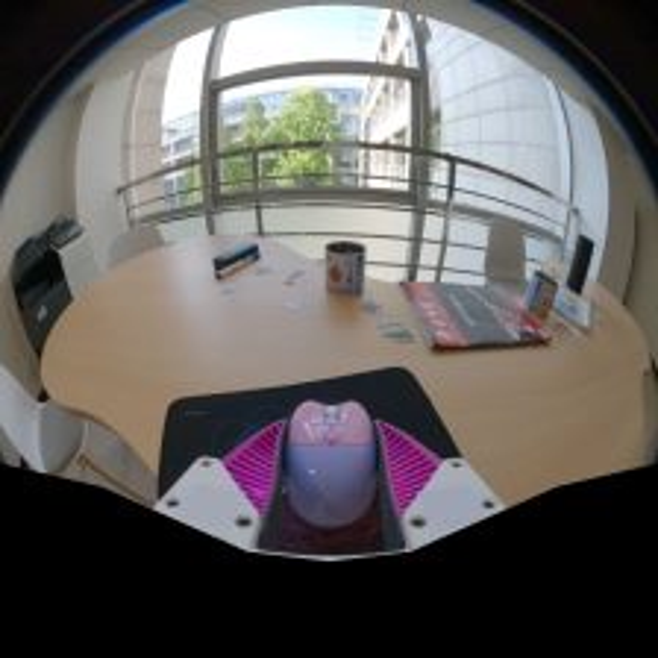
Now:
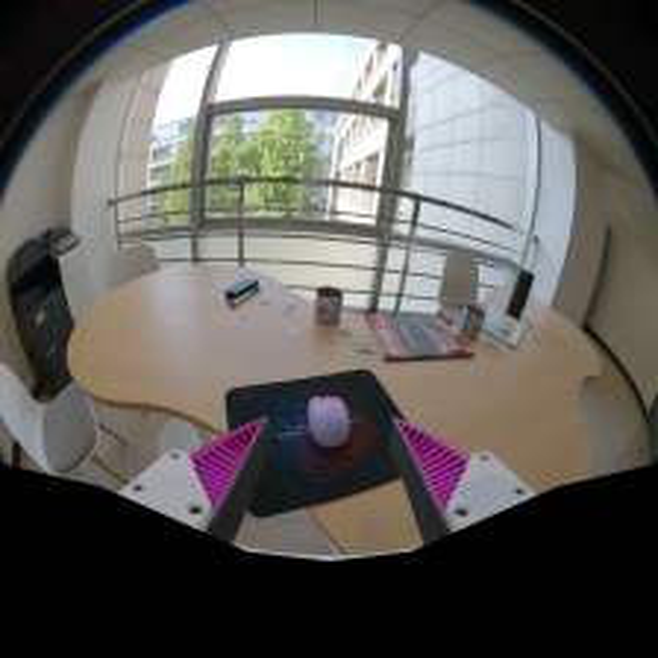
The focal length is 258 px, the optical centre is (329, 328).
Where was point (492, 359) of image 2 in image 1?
[569, 347]
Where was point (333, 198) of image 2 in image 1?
[360, 162]
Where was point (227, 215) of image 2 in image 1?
[243, 189]
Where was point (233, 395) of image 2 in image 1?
[181, 408]
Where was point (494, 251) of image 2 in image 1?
[535, 221]
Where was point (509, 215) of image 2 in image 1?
[547, 184]
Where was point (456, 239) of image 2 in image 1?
[496, 206]
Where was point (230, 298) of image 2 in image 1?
[218, 268]
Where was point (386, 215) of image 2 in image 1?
[419, 180]
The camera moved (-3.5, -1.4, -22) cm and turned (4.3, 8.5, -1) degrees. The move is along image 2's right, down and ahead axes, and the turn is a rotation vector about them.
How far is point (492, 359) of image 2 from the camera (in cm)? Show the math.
Match in image 1: (569, 347)
Lens distortion: too large to triangulate
Depth by eye ≈ 62.0 cm
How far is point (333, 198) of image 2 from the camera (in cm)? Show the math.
Match in image 1: (360, 162)
Lens distortion: too large to triangulate
Depth by eye ≈ 172.2 cm
